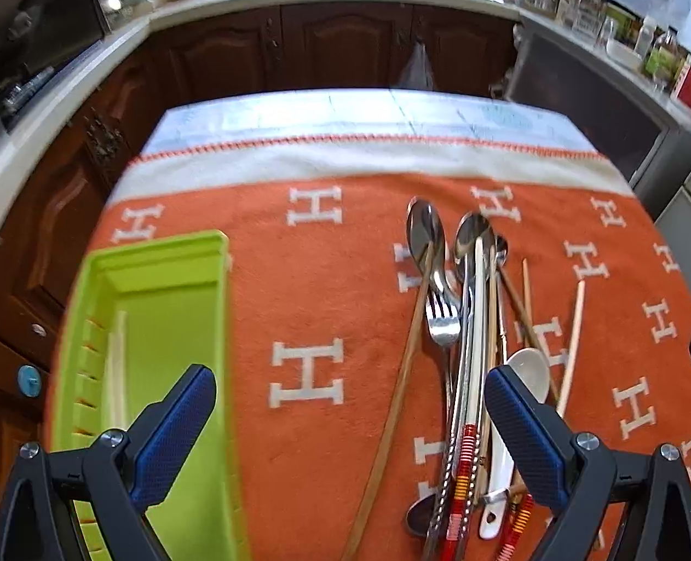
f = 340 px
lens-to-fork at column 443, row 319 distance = 21.6 cm
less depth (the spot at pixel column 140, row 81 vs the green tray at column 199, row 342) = The green tray at column 199, row 342
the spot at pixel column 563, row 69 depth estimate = 64.2 cm
